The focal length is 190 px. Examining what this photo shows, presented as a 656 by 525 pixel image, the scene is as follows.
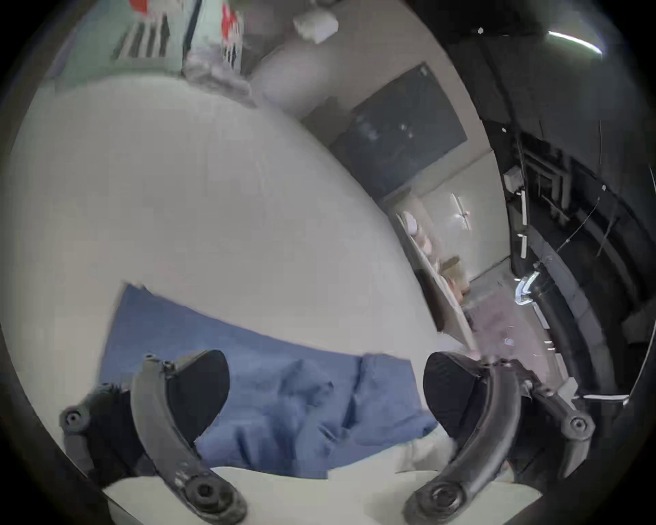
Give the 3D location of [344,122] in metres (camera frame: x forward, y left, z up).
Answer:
(1.635, -0.159, 1.416)

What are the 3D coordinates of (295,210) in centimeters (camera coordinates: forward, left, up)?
(37.5, 6.7, 10.3)

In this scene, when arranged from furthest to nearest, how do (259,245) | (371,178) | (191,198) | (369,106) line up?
(371,178) > (369,106) > (259,245) > (191,198)

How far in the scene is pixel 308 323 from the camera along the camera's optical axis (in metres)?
0.245

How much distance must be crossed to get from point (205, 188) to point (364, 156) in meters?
2.875

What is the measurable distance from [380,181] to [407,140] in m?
0.803

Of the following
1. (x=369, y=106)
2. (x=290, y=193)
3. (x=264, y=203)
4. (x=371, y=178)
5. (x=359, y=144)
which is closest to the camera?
(x=264, y=203)

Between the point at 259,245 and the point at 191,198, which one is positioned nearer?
the point at 191,198

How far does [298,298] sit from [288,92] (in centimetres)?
275.0

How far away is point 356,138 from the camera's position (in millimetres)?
2386

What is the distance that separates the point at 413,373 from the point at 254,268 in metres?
0.437

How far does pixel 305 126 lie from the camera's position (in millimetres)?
1586

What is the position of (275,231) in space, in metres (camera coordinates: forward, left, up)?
(0.292, 0.083, 0.048)

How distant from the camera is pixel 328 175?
2.466 feet

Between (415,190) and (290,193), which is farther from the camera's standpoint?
(415,190)

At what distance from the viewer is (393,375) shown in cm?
32.8

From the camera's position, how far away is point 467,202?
10.015 ft

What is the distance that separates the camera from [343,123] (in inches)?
64.65

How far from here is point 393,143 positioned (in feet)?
7.973

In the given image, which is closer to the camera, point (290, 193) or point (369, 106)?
point (290, 193)

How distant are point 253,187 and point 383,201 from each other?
316.3 cm

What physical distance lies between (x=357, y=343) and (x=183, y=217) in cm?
30.6

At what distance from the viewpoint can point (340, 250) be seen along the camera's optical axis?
1.444ft
